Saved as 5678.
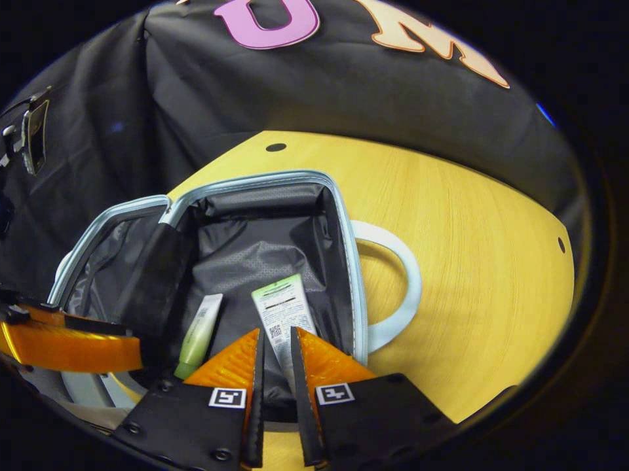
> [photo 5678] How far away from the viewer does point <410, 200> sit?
About 34.7 centimetres.
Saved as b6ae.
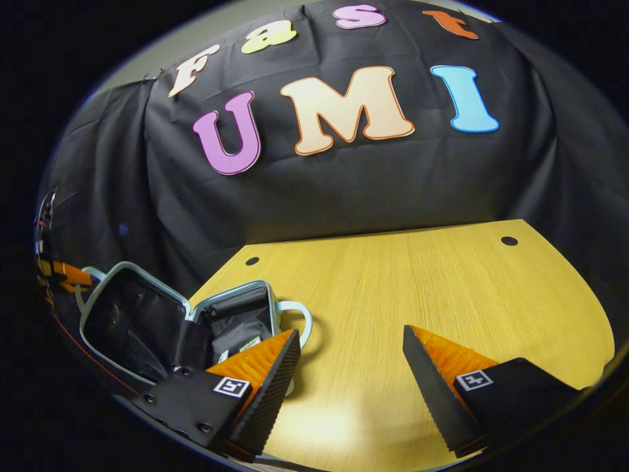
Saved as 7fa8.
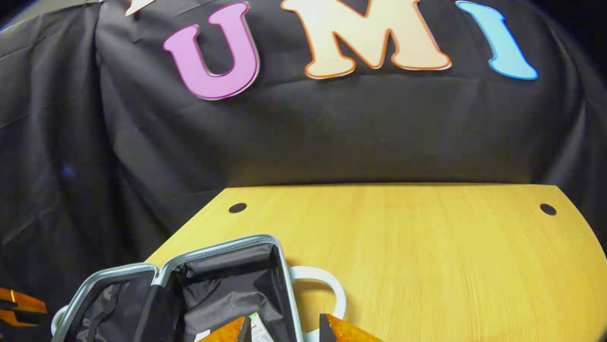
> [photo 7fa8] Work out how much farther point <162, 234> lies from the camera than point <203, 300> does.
About 61.9 centimetres.
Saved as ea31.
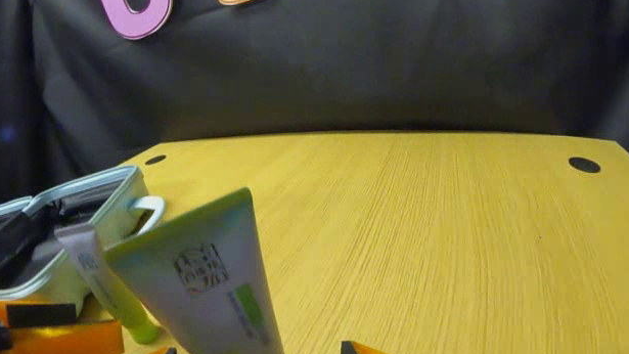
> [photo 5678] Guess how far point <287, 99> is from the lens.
About 45.5 centimetres.
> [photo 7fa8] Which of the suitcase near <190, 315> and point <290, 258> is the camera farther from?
Point <290, 258>.
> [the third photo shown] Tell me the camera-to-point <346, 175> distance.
About 66.9 centimetres.
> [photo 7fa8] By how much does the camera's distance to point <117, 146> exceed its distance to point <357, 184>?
About 11.1 centimetres.
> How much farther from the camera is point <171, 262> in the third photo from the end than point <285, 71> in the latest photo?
32.4 centimetres.
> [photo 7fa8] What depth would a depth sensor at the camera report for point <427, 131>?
About 55.7 centimetres.
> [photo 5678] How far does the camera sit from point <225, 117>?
About 55.9 centimetres.
